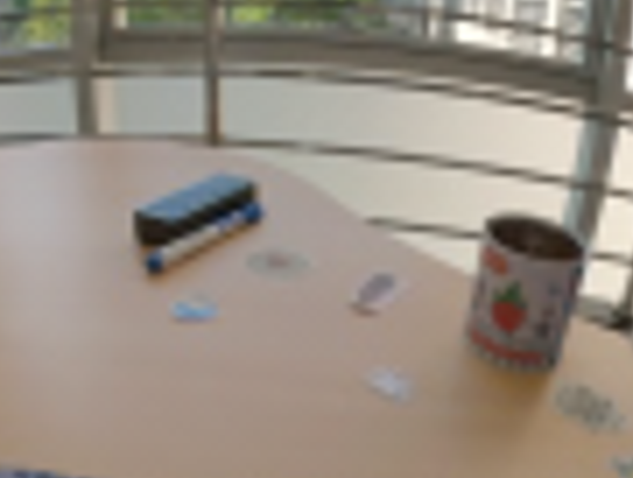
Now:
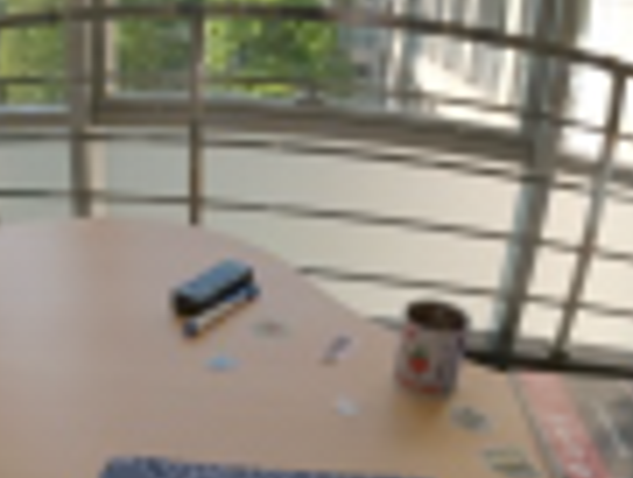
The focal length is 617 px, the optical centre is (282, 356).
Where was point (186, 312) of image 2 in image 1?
[153, 241]
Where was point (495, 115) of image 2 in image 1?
[554, 44]
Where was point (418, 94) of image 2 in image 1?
[465, 18]
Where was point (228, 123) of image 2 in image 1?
[249, 53]
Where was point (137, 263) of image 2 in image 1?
[105, 185]
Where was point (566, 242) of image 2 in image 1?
out of view
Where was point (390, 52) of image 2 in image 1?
out of view
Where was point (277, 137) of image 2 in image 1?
[307, 66]
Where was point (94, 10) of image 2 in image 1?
out of view
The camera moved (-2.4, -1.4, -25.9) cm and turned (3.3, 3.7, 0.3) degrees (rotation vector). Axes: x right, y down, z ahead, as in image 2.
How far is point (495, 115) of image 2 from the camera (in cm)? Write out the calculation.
In image 1: (554, 44)
Lens distortion: too large to triangulate
Estimated depth ≈ 180.0 cm
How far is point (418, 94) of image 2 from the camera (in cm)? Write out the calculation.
In image 1: (465, 18)
Lens distortion: too large to triangulate
Estimated depth ≈ 175.4 cm
